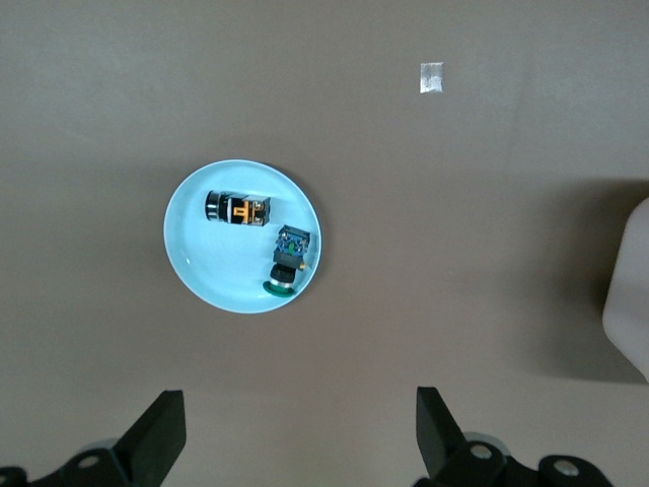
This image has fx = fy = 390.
If you had to point to where the blue plate at (x=203, y=269) isn't, would you point left or right of centre?
right
If the camera were level and pointing due south, would the blue plate at (x=203, y=269) be toward the west or east?
east
